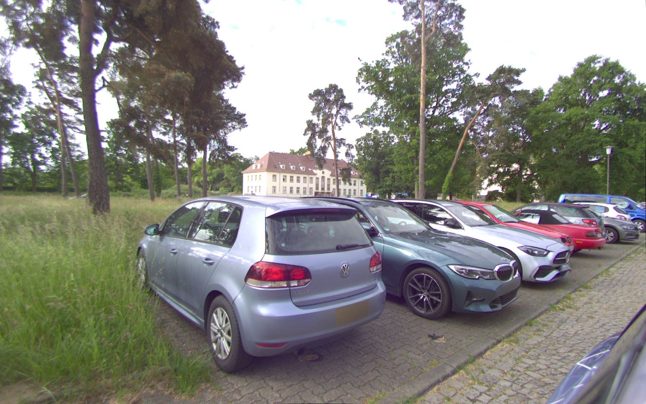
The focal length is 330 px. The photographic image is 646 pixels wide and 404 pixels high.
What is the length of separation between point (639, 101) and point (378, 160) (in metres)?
44.6

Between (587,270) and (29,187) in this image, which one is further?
(29,187)

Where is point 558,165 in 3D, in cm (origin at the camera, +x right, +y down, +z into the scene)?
(3849, -498, 5368)

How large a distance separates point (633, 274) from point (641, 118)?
66.4 m

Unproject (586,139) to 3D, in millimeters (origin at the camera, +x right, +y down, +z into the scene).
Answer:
(45071, -9465, 56115)

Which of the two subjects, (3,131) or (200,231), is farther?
(3,131)

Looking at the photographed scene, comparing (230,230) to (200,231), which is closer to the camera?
(230,230)

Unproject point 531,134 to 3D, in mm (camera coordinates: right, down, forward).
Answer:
(34632, -9940, 54483)

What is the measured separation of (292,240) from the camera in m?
4.60

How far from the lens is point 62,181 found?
39.1m

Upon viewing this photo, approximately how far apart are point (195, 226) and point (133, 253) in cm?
227

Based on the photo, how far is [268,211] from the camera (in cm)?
294

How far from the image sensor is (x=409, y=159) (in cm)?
5168

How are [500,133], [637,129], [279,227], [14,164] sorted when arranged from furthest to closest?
1. [14,164]
2. [637,129]
3. [500,133]
4. [279,227]

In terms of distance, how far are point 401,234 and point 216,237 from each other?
2.60m

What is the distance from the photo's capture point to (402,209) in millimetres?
6239

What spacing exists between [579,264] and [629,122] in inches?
2596

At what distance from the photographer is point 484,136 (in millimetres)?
49686

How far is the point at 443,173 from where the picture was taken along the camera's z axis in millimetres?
50737

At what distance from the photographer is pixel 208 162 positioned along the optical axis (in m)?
48.6

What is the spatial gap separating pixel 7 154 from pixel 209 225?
322 feet

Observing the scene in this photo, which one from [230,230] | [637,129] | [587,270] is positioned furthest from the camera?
[637,129]

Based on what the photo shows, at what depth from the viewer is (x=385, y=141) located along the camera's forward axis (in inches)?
2962
